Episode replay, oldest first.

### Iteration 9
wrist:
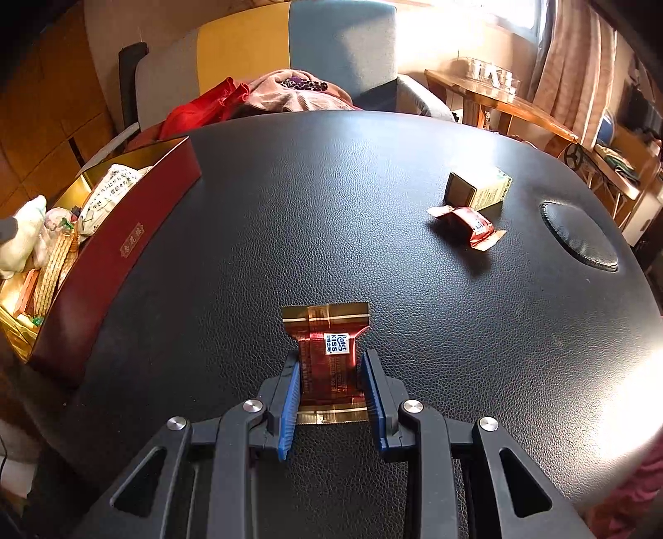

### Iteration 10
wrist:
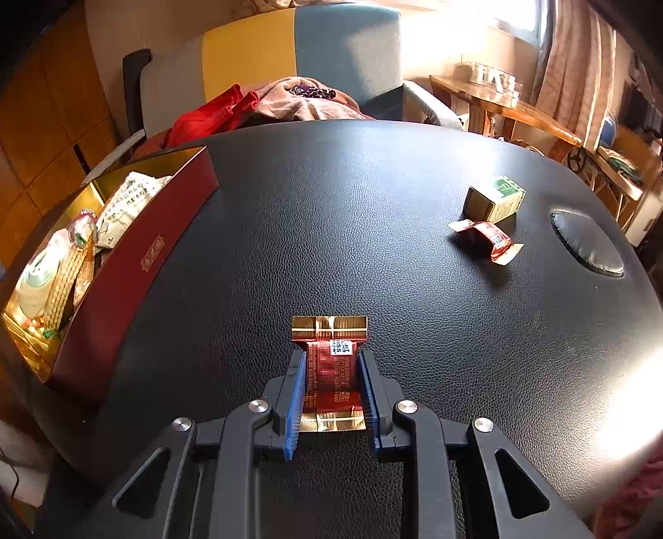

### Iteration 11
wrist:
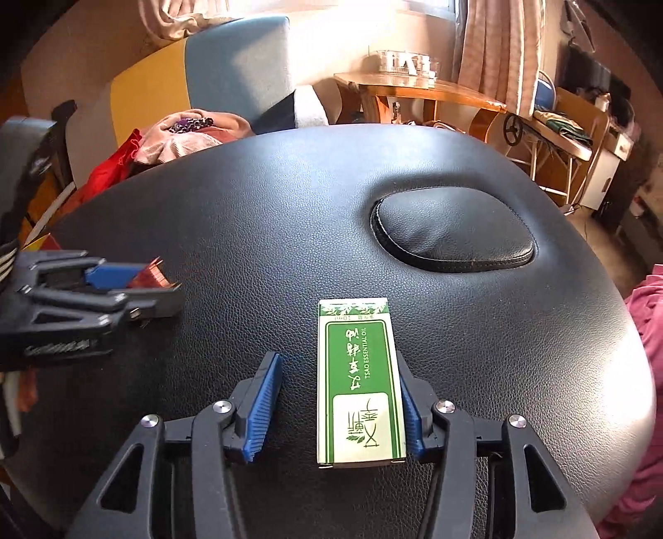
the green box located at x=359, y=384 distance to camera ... 3.8 inches.
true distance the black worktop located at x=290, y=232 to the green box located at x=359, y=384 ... 5.3 inches.
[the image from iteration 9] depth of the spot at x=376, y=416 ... 3.0 inches.
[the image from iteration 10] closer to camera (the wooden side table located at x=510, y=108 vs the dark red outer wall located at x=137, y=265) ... The dark red outer wall.
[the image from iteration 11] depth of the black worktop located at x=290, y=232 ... 7.6 inches.
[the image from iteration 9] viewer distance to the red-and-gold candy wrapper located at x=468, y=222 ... 6.5 inches.
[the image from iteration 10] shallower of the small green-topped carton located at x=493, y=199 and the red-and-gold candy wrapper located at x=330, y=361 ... The red-and-gold candy wrapper.
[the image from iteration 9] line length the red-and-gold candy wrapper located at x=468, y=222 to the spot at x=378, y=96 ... 32.8 inches.
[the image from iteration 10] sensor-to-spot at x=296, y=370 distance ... 3.9 inches.
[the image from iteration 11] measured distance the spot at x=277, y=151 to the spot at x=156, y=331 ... 10.3 inches.
